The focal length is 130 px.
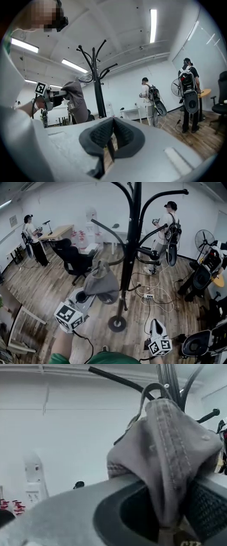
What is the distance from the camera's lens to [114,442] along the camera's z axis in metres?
2.841

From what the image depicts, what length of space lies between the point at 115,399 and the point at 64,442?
1364 mm

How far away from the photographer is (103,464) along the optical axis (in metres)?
2.817

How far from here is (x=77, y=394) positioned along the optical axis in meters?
2.737

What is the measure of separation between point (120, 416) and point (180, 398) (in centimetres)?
269.5

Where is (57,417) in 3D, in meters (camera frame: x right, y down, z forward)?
(-1.156, -0.671, 2.699)

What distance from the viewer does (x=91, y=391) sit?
2.770m

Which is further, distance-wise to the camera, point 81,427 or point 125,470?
point 81,427

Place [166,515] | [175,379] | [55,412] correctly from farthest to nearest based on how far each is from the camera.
[55,412]
[175,379]
[166,515]

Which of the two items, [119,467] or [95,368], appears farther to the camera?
[95,368]

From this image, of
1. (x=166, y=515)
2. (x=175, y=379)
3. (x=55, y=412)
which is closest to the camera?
(x=166, y=515)

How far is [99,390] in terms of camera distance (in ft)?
9.146

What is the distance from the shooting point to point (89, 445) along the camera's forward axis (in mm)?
2781

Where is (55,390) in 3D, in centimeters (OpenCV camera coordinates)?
(-131.5, -122.2, 267.7)

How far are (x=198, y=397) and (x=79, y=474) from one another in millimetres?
3691

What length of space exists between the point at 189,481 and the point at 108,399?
9.830 ft

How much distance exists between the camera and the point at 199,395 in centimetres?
296.6

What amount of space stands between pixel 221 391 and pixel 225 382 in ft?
0.931

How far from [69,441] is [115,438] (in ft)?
2.992

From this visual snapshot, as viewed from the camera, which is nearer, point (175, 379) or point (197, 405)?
point (175, 379)

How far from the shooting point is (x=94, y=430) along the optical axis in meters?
2.792

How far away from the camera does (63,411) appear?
2.709 meters

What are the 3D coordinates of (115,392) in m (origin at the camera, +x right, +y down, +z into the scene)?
(-0.025, -1.371, 2.836)
